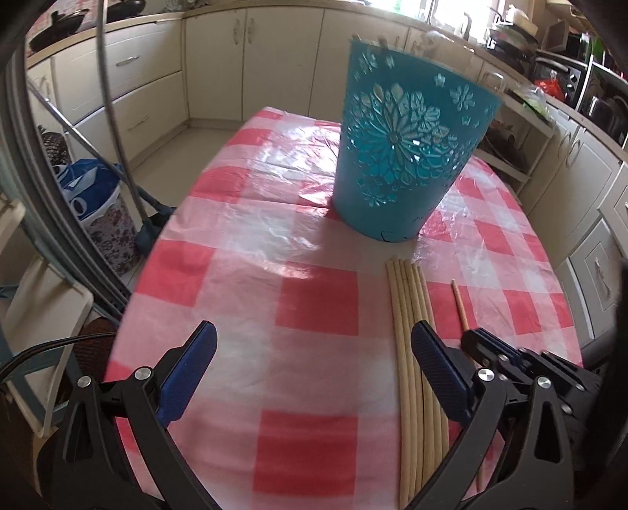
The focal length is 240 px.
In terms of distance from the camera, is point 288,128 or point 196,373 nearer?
point 196,373

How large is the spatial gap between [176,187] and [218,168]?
81.3 centimetres

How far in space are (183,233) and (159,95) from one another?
1231 mm

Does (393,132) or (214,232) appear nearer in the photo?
(393,132)

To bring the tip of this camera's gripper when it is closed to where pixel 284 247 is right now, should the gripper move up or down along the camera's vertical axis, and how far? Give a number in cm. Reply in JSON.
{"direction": "up", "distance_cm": 4.1}

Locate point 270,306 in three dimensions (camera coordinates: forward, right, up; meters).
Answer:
(0.161, -0.029, -0.035)

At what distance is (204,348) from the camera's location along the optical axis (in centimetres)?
9.7

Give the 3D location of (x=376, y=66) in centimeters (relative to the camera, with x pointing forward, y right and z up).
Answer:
(11.2, 3.9, 11.7)

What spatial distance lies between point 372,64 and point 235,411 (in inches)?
8.81

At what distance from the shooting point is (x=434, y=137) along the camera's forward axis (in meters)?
0.126

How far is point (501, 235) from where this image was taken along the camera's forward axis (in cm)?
25.7

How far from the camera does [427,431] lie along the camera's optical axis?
112 millimetres

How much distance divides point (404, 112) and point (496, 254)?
219mm

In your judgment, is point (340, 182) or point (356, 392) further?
point (340, 182)

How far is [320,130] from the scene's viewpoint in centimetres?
34.7

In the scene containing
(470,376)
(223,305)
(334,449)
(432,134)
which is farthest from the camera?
(223,305)

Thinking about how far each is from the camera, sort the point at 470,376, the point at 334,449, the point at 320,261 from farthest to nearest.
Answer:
the point at 320,261 > the point at 334,449 > the point at 470,376

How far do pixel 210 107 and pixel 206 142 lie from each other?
235 mm

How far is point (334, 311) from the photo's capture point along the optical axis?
0.166 meters

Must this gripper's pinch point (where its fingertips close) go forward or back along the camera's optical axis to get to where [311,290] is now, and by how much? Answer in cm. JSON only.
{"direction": "forward", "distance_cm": 4.3}

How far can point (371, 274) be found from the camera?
0.631ft

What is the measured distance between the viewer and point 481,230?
0.840ft

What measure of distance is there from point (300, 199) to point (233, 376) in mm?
170

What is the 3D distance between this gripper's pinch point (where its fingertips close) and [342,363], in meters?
0.041

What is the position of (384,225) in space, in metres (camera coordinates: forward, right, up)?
(0.201, 0.062, 0.026)

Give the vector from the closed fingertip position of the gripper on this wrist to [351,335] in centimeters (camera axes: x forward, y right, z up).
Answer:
(2.6, 2.6, -1.9)

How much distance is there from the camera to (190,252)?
0.175 meters
